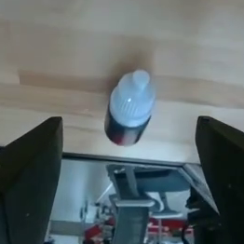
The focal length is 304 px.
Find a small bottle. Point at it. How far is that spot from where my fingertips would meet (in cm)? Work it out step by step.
Where the fingertips would meet: at (137, 132), depth ≈ 10.9 cm
Small bottle: at (129, 109), depth ≈ 11.5 cm
Ahead = object depth - fingertip depth = 11.5 - 10.9 = 0.6 cm
Right of the fingertips ≈ -0.2 cm
Down from the fingertips ≈ -0.8 cm
Distance = √(ahead² + right² + down²) = √(0.6² + (-0.2)² + (-0.8)²) = 1.0 cm
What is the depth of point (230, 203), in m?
0.083
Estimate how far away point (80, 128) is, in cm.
17.7
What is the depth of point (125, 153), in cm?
21.6
